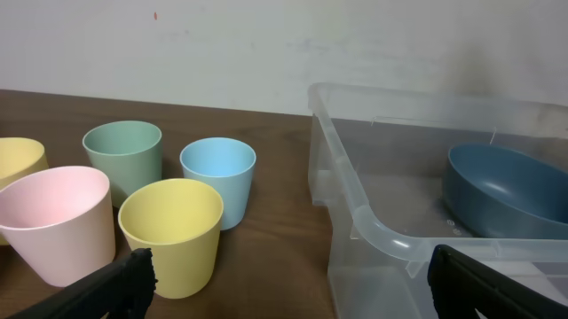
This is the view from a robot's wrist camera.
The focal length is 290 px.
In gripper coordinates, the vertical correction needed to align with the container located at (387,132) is 2.8 inches down.
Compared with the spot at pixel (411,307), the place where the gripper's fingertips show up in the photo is higher.
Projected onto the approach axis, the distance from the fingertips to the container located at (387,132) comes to 12.3 inches.
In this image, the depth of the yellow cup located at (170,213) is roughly 10.5 inches.
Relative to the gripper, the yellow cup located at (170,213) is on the left.
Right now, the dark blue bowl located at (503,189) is 17.6 inches from the gripper tips.
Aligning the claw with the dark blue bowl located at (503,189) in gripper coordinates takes 12.4 inches right and 5.8 inches down.
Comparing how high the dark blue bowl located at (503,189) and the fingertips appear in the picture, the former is higher.
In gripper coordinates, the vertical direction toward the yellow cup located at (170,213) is down.
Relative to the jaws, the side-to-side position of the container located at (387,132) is 5.6 inches right.
